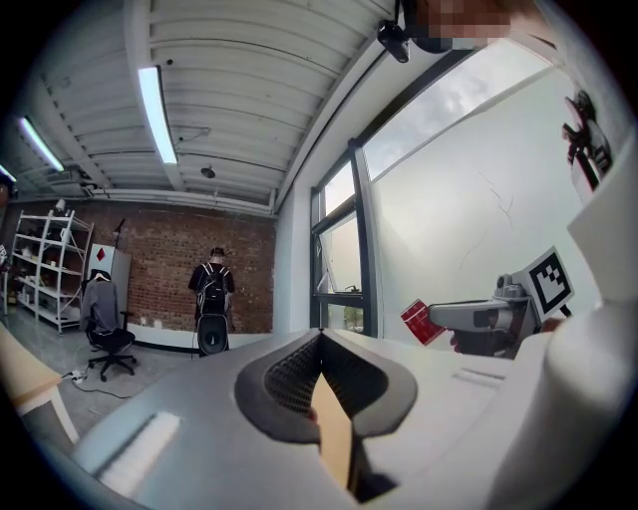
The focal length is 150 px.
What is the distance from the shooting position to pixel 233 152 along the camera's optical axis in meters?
1.677

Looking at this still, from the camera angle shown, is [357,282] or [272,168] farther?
[272,168]

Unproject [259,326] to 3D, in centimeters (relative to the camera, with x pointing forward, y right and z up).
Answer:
(243.9, -106.6, -128.7)

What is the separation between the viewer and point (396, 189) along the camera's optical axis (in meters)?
0.960

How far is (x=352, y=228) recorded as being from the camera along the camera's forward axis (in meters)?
1.440

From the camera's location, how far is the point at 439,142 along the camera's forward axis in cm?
64.9

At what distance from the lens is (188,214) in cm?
218.6

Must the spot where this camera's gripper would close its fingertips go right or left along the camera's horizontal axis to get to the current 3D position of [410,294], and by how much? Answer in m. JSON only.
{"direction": "right", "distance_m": 0.544}

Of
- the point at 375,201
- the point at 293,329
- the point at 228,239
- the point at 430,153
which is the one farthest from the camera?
the point at 228,239

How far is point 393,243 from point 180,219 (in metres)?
3.252

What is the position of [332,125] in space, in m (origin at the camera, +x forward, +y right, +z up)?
(1.149, 0.124, 1.219)

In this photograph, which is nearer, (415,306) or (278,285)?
(415,306)

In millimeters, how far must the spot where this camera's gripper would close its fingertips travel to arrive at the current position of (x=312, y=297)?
1721

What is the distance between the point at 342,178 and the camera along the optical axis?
1691mm

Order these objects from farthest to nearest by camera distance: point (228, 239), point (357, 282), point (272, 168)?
point (228, 239)
point (272, 168)
point (357, 282)

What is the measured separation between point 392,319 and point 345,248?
831mm

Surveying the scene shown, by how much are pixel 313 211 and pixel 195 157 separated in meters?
1.967

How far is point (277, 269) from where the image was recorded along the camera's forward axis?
8.010 feet

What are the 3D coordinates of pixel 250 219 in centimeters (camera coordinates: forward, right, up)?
(272.9, -132.9, 68.0)

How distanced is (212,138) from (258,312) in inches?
108.22

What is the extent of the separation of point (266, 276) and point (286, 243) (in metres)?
0.991

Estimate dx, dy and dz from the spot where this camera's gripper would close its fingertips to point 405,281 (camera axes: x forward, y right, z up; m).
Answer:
(0.747, 0.528, -0.115)

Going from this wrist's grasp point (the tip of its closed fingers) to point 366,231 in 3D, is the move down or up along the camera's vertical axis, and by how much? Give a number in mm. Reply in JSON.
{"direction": "up", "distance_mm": 220}

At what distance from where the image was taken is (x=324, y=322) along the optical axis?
175.7 centimetres

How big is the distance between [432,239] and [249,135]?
84.56 inches

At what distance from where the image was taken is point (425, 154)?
744 millimetres

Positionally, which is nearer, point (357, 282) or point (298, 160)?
point (357, 282)
